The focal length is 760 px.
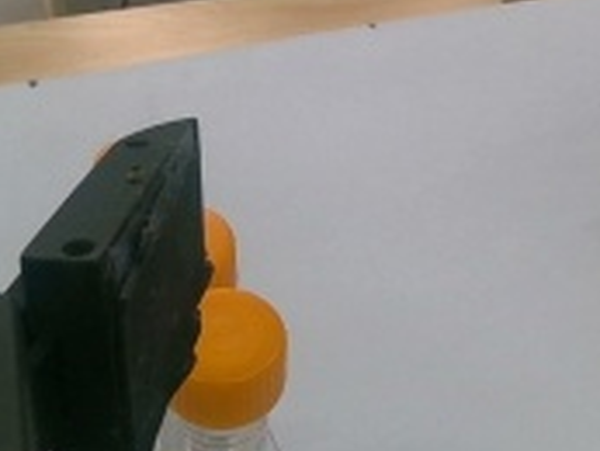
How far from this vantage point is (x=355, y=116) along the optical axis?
0.383 meters

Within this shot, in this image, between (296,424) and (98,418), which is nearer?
(98,418)

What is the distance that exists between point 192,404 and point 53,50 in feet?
1.220

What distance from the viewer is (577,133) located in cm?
38.4

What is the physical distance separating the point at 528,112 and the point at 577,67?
66 millimetres

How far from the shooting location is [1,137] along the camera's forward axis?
1.154ft

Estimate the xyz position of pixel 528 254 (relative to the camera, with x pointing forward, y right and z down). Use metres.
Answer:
(0.316, 0.097, 0.012)

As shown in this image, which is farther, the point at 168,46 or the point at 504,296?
the point at 168,46

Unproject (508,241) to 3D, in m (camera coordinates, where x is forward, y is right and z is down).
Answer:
(0.321, 0.090, 0.006)

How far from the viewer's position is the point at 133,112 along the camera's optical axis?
37.4 cm

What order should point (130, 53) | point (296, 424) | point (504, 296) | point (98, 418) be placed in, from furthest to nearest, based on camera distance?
point (130, 53) → point (504, 296) → point (296, 424) → point (98, 418)

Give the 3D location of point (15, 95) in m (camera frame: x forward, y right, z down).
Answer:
(0.377, -0.141, -0.065)

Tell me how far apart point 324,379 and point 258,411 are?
0.144m

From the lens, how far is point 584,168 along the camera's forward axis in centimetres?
36.3

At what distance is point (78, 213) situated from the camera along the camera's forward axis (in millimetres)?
81

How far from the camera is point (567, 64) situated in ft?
1.430

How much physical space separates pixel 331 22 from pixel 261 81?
0.116 m

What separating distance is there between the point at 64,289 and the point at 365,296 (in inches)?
8.96

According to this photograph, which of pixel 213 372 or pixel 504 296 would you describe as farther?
pixel 504 296

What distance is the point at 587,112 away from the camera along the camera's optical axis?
1.311 ft

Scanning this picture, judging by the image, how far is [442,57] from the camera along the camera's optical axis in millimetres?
433

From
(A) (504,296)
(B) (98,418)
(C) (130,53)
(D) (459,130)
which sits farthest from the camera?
(C) (130,53)

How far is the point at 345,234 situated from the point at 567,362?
101 mm
